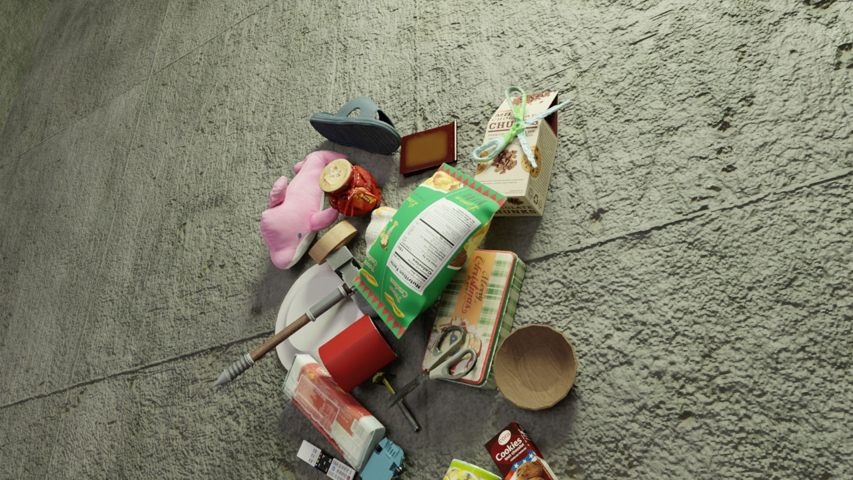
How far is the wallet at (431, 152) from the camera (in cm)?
113.2
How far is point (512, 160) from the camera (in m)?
0.946
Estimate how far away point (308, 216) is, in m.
1.130
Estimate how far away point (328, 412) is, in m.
0.967
